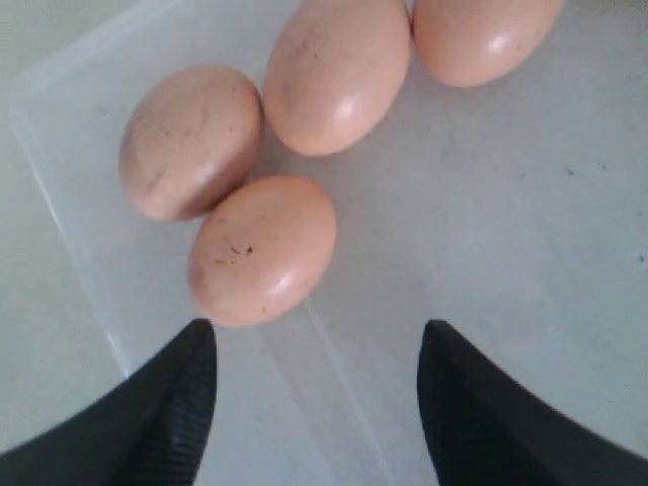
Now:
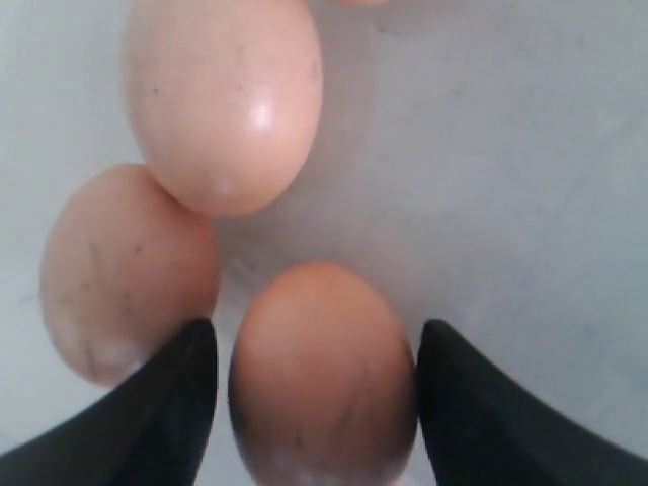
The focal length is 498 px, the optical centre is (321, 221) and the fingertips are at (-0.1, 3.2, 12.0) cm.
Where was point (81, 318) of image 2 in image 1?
[170, 149]
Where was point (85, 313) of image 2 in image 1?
[175, 148]
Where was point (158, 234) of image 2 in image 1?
[245, 128]
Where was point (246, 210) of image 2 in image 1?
[305, 151]
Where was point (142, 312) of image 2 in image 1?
[210, 168]
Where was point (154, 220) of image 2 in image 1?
[247, 118]
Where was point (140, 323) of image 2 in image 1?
[205, 174]
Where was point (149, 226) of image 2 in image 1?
[243, 120]
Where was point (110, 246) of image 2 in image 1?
[216, 117]
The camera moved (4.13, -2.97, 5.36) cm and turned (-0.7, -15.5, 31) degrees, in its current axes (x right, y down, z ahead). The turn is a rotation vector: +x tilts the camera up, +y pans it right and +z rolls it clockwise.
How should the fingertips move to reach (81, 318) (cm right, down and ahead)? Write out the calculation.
In image 1: (170, 149)
Lens distortion: small
Without the rotation = (170, 149) rotated by (0.7, 15.5, -31) degrees = (287, 196)
Parallax in x = 287 - 81 = 206 px
Pixels from centre = 287 - 321 = -34 px
Depth = (focal length * move right - pixels from centre * move ahead) / parallax = (498 * 4.13 - (-34) * 5.36) / 206 = (2056.74 - (-182.24)) / 206 = 2238.98 / 206 = 10.9 cm
Right of the camera = (x - centre x) * depth / focal length = (81 - 321) * 10.9 / 498 = -5.3 cm
Down from the camera = (y - centre y) * depth / focal length = (318 - 221) * 10.9 / 498 = 2.1 cm
Offset = (right, down, depth) - fingertips = (-5.3, 2.1, 10.9) - (-0.1, 3.2, 12.0) = (-5.2, -1.1, -1.1) cm
Between the fingers? no
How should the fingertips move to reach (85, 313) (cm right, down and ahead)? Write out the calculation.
In image 1: (175, 148)
Lens distortion: small
Without the rotation = (175, 148) rotated by (0.7, 15.5, -31) degrees = (290, 193)
Parallax in x = 290 - 85 = 205 px
Pixels from centre = 290 - 321 = -31 px
Depth = (focal length * move right - pixels from centre * move ahead) / parallax = (498 * 4.13 - (-31) * 5.36) / 205 = (2056.74 - (-166.16)) / 205 = 2222.9 / 205 = 10.8 cm
Right of the camera = (x - centre x) * depth / focal length = (85 - 321) * 10.8 / 498 = -5.1 cm
Down from the camera = (y - centre y) * depth / focal length = (313 - 221) * 10.8 / 498 = 2.0 cm
Offset = (right, down, depth) - fingertips = (-5.1, 2.0, 10.8) - (-0.1, 3.2, 12.0) = (-5.0, -1.2, -1.2) cm
Between the fingers? no
